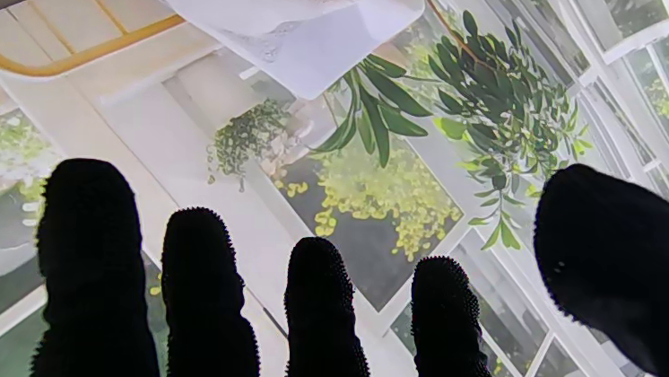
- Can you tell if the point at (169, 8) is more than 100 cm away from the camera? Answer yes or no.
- no
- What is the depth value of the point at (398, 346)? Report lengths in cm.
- approx. 49.6 cm
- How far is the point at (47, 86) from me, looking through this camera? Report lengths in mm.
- approx. 411 mm
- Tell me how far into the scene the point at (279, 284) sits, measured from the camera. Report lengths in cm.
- approx. 45.6 cm
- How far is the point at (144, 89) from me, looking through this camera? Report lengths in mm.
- approx. 450 mm
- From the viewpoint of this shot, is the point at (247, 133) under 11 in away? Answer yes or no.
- no
